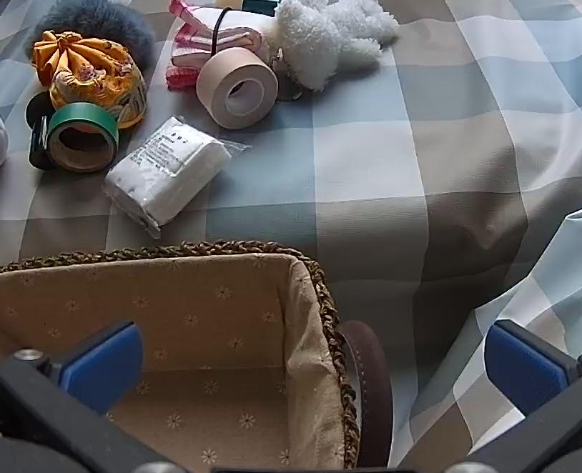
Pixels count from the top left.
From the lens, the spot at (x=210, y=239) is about 12 in away.
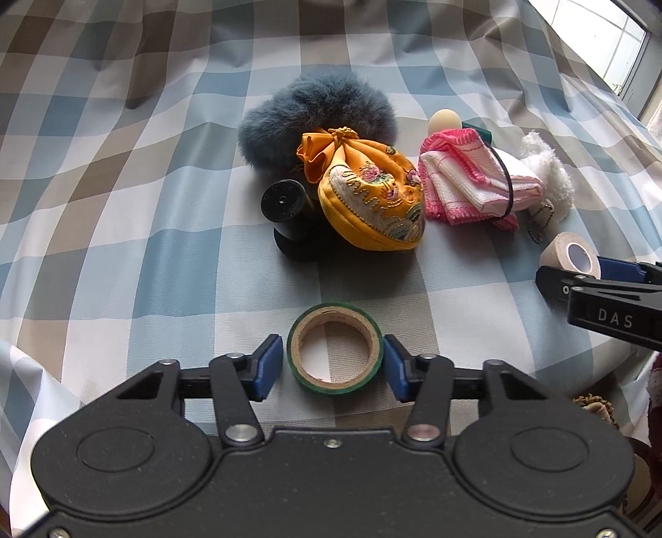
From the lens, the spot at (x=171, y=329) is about 6 in away.
